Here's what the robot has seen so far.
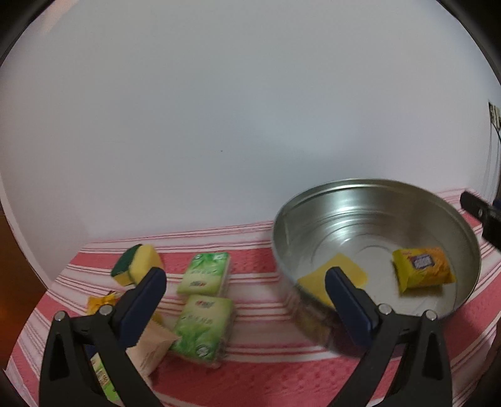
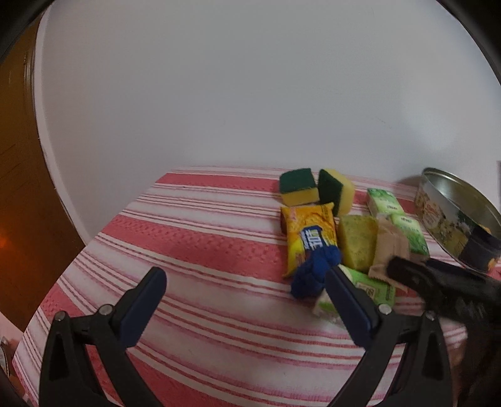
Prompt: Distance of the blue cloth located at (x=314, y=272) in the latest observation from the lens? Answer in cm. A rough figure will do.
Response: Around 15 cm.

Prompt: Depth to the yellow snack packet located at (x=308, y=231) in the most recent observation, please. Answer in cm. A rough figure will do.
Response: Around 19 cm.

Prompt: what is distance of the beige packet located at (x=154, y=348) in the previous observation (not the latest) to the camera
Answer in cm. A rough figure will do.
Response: Around 12 cm.

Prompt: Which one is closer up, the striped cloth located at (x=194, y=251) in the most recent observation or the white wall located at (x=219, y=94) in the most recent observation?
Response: The striped cloth.

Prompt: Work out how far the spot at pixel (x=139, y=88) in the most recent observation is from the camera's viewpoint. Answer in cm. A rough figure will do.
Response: Around 37 cm.

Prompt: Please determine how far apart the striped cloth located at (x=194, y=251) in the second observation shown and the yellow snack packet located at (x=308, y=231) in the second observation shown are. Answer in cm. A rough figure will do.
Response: Around 13 cm.

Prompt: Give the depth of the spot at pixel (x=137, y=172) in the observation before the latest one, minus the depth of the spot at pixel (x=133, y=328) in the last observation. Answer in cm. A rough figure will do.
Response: 24 cm.

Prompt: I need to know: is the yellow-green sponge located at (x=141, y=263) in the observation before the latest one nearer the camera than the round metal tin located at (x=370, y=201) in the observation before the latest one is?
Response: Yes.

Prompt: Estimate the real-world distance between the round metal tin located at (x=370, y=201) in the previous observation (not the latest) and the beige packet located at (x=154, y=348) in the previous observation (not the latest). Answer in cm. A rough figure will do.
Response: Around 31 cm.

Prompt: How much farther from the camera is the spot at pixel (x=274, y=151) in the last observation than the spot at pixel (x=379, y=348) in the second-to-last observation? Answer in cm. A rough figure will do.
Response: 35 cm.

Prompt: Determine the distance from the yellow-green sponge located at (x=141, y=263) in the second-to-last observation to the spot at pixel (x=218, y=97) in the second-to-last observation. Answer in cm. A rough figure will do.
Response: Around 25 cm.

